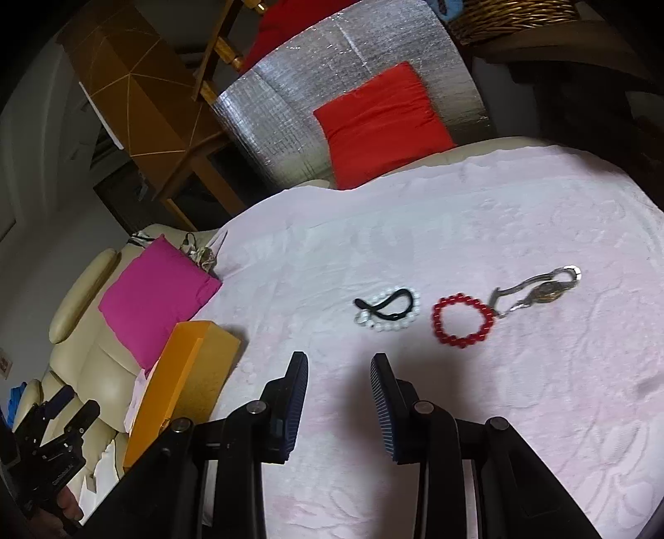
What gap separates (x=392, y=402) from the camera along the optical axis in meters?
0.082

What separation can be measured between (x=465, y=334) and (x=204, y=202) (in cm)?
119.1

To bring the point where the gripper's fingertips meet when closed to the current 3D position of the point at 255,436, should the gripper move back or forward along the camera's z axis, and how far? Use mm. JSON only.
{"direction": "back", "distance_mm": 63}

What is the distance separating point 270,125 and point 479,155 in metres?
0.851

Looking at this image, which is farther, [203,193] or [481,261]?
[203,193]

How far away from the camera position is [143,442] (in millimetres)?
340

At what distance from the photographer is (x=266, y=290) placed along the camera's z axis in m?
0.481

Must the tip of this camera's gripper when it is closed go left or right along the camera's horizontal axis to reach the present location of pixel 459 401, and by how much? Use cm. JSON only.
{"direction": "right", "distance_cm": 9.4}

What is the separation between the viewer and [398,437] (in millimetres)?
68

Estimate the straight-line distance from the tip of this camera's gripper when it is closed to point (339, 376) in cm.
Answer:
12.8

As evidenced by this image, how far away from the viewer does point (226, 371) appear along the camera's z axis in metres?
0.353

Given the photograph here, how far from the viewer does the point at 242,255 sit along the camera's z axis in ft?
2.394

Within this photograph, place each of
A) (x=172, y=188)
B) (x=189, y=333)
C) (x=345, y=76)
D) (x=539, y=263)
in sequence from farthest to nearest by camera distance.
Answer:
(x=172, y=188) → (x=345, y=76) → (x=189, y=333) → (x=539, y=263)

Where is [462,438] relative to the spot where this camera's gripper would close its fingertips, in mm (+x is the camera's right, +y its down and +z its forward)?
(40, 12, -63)

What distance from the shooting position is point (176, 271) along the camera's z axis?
27.27 inches

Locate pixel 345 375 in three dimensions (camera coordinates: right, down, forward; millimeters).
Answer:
(10, 83, 244)

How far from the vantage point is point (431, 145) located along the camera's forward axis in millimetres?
614

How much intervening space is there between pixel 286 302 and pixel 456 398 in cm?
29.4

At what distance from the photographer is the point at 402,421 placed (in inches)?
2.88

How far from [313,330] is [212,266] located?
648 millimetres

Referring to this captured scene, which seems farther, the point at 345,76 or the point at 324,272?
the point at 345,76

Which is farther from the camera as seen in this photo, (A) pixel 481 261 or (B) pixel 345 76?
(B) pixel 345 76

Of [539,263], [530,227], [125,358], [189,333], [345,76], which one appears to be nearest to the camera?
[539,263]

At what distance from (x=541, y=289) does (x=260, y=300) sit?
438 mm

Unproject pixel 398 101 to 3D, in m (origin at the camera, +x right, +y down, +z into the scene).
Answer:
(0.197, -0.603, 0.622)

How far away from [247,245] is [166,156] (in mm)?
707

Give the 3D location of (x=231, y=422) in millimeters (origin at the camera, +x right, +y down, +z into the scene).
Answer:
(-33, 41, 68)
